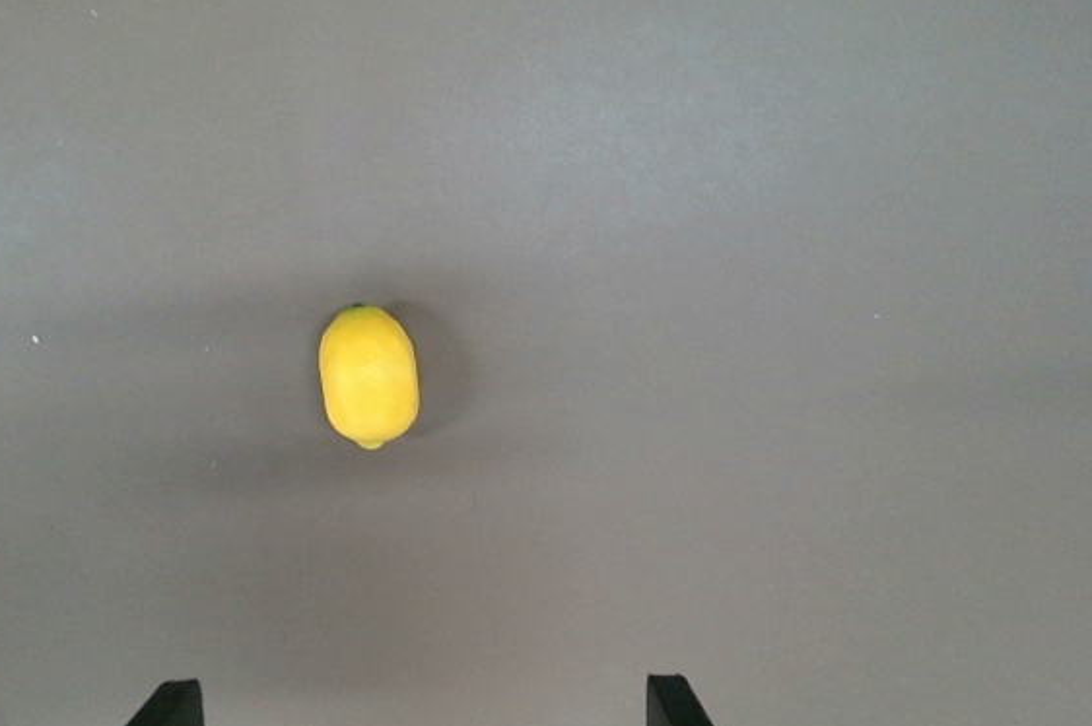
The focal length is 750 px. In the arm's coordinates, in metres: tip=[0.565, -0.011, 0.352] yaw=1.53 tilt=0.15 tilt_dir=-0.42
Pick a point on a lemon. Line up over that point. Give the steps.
Lemon: at (368, 369)
Going straight down, the gripper lands at: (481, 373)
Gap right in the image ~ -0.066 m
Gap up in the image ~ 0.014 m
Image right, in the arm's axes = (cos(yaw), sin(yaw)) = (cos(1.53), sin(1.53)) = (0.041, 0.999)
Image up, in the arm's axes = (-sin(yaw), cos(yaw)) = (-0.999, 0.041)
Move = gap right * image right + gap up * image up = -0.066 * (0.041, 0.999) + 0.014 * (-0.999, 0.041) = (-0.017, -0.065) m
Target = tip + move = (0.565, -0.011) + (-0.017, -0.065) = (0.548, -0.076) m
Length of the move = sqrt((-0.017)**2 + (-0.065)**2) = 0.067 m
Lined up already (within 0.02 m)? 0.067 >= 0.02, so no
